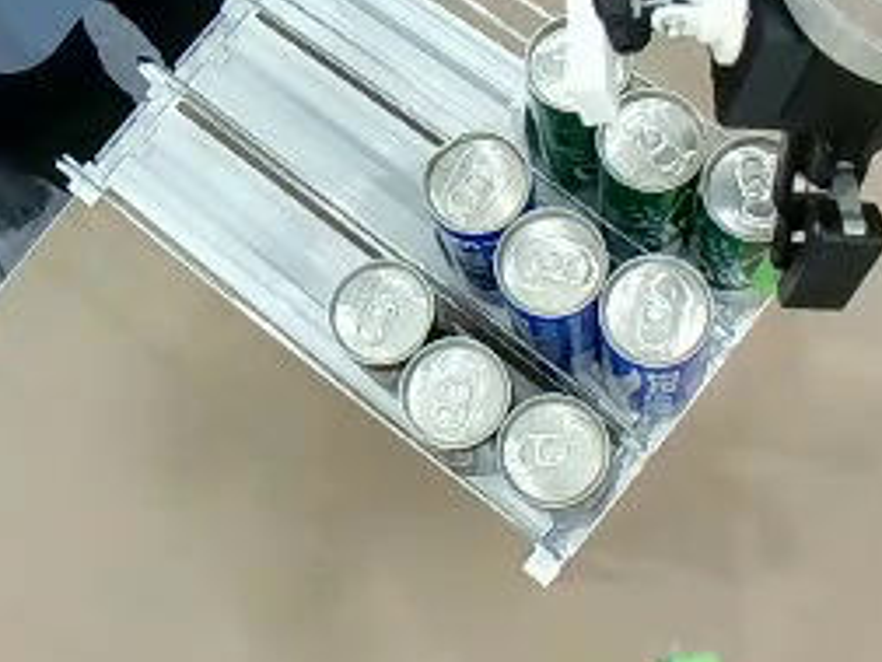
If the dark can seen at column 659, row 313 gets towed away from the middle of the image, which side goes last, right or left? left
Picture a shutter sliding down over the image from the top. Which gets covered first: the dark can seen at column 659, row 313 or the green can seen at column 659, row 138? the green can
